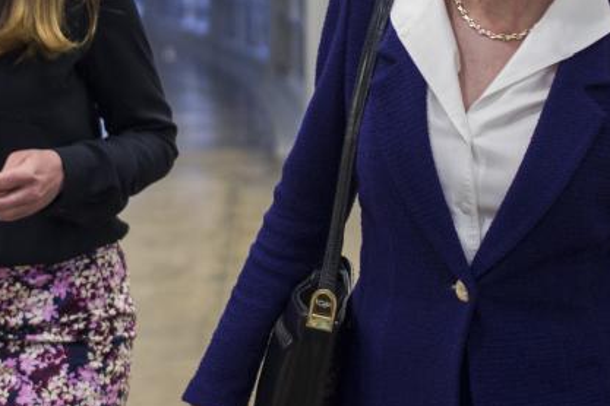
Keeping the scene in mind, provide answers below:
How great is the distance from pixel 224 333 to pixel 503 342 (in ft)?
1.29

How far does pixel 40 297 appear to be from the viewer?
2588 millimetres

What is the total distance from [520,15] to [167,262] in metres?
5.66

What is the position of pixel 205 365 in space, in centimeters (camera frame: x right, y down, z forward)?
(-13, 22, 221)

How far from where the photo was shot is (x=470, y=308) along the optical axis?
6.59 ft

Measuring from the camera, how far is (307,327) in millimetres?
2077

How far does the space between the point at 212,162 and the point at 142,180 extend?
852 cm

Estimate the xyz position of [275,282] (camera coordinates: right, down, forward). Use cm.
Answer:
(-4, 11, 218)

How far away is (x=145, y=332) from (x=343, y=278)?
425cm

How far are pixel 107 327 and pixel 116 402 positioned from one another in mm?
122

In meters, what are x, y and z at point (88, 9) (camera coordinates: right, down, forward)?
(-0.35, -0.31, 2.63)

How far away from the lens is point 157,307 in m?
6.74

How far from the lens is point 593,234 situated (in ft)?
6.69

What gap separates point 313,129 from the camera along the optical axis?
2158mm

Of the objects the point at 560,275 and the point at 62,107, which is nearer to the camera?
the point at 560,275

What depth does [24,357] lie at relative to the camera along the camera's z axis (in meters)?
2.58

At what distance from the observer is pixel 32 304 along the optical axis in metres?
2.58

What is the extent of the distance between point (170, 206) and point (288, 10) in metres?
7.01

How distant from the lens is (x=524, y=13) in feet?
6.90

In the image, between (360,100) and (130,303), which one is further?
(130,303)

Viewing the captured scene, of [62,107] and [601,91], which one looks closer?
[601,91]
